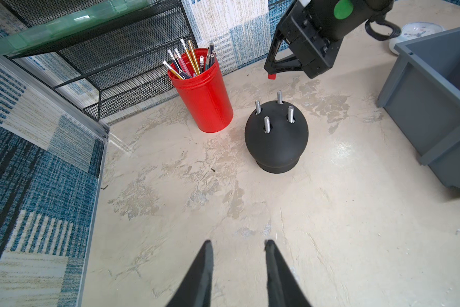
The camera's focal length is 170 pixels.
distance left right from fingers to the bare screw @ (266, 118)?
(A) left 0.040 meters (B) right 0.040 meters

B

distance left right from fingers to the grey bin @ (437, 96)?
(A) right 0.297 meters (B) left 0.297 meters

A

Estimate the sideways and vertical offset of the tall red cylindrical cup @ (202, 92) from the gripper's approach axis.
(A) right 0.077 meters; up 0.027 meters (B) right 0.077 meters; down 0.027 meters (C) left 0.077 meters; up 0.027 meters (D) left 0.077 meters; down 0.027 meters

C

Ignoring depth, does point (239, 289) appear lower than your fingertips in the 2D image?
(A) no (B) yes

B

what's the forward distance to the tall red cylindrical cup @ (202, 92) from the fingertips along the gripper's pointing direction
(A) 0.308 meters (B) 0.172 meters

A

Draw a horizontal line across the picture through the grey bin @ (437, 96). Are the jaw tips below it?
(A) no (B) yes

B

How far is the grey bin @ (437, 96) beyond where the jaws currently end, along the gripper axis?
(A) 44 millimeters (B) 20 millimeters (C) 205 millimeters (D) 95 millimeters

C

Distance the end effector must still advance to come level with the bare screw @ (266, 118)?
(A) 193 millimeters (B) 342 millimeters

A

